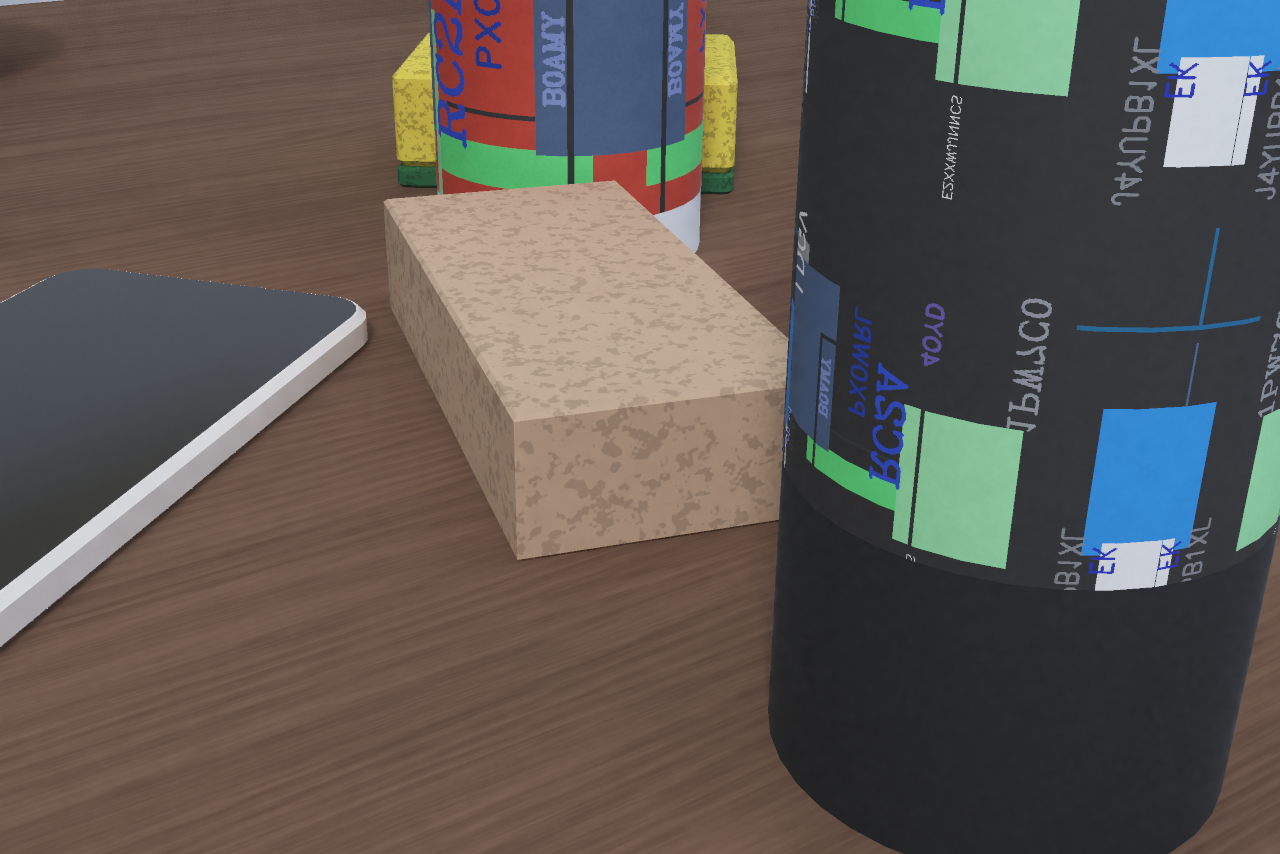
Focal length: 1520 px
**Question:** Identify whichever of the box at 589,365 and the spot at pixel 1177,285 lies farther from the camera.
**Answer:** The box at 589,365

**Question:** Estimate the camera's range to the spot at pixel 1207,29. I need it in centimetres.
**Answer:** 14 centimeters

**Question:** When you look at this picture and think about how far things are from the camera, which would you say is nearer, the spot at pixel 1052,42 or the spot at pixel 1016,626?
**Answer:** The spot at pixel 1052,42

**Question:** Compute the depth of the spot at pixel 1159,242 in camera coordinates. I need it in centimetres.
**Answer:** 15 centimeters

